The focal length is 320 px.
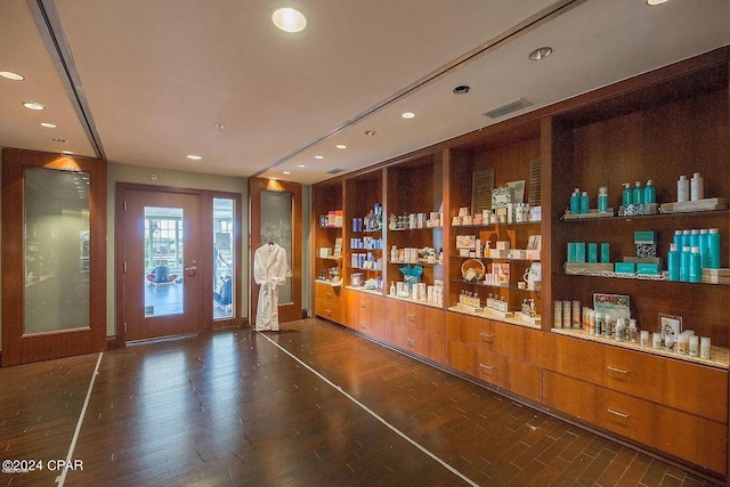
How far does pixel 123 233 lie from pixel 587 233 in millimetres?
5890

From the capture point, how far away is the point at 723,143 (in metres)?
2.20

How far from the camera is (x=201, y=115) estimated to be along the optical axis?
9.46 feet

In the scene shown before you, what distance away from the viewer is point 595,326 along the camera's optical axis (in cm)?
258

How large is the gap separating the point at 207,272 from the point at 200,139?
2.55m

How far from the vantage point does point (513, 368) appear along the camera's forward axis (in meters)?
2.98

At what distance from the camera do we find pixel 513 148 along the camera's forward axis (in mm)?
3469

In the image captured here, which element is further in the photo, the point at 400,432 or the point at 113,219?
the point at 113,219

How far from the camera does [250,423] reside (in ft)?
8.56

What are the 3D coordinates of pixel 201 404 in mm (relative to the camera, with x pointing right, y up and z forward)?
(-1513, -1487, 2934)

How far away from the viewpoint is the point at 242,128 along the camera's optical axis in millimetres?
3217

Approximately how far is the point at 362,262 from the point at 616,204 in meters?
3.58

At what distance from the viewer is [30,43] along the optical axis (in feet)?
5.97

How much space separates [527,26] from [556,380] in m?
2.62

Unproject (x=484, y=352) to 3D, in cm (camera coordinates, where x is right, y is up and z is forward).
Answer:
(122, -112, 325)

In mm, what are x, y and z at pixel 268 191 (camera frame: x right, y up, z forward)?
(-1795, 977, 5910)

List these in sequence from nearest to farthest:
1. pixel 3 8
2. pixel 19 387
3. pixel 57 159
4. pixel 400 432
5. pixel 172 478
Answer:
pixel 3 8 < pixel 172 478 < pixel 400 432 < pixel 19 387 < pixel 57 159

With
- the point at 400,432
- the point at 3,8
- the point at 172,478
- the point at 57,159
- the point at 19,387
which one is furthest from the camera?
the point at 57,159

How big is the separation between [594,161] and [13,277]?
6.58 metres

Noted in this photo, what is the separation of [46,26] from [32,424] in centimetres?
297

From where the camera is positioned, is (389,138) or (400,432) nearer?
(400,432)

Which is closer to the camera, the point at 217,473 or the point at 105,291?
the point at 217,473

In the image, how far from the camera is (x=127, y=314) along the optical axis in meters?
4.74
